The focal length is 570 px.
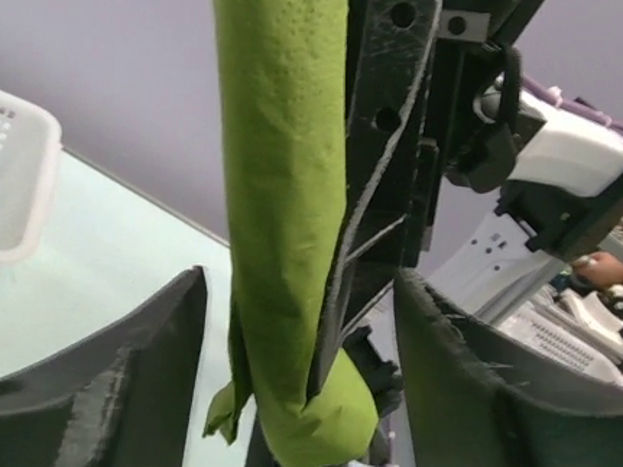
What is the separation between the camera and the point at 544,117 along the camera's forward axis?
374mm

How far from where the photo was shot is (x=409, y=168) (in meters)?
0.201

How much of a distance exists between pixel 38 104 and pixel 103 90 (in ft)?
0.365

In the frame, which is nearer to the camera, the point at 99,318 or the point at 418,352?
the point at 418,352

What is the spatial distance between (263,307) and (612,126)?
43.4 centimetres

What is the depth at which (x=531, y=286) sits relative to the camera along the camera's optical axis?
93.2cm

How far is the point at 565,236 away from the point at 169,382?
48.6 cm

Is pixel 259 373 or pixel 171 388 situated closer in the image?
pixel 171 388

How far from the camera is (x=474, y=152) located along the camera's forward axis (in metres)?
0.312

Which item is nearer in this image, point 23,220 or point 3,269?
point 23,220

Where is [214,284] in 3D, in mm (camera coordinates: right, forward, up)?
(-135, 787, -70)

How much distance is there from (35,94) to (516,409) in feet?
3.063

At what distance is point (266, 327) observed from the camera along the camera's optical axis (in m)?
0.142

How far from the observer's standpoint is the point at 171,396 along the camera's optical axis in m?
0.112

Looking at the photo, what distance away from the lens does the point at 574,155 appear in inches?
17.02

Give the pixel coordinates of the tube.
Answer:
(278, 152)

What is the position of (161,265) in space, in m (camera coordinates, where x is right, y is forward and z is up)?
(-0.200, 0.750, -0.042)

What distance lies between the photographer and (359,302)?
0.211 meters
